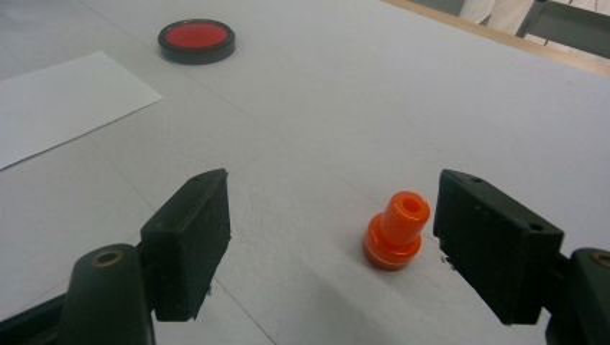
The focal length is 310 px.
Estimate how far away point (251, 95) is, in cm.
24.9
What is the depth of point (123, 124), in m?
0.216
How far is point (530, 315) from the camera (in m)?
0.068
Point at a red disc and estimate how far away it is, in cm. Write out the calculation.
Location: (193, 35)
Edge pixels: (166, 35), (228, 35)
Apparent size = 228 - 166 = 62 px
Actual size ~ 5.6 cm
Depth = focal length * actual size / apparent size = 310 * 5.6 / 62 = 28.0 cm
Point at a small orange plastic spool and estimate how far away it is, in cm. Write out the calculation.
Location: (393, 239)
Edge pixels: (373, 218), (421, 242)
Apparent size = sqrt((421 - 373)**2 + (242 - 218)**2) = 54 px
Actual size ~ 2.5 cm
Depth = focal length * actual size / apparent size = 310 * 2.5 / 54 = 14.4 cm
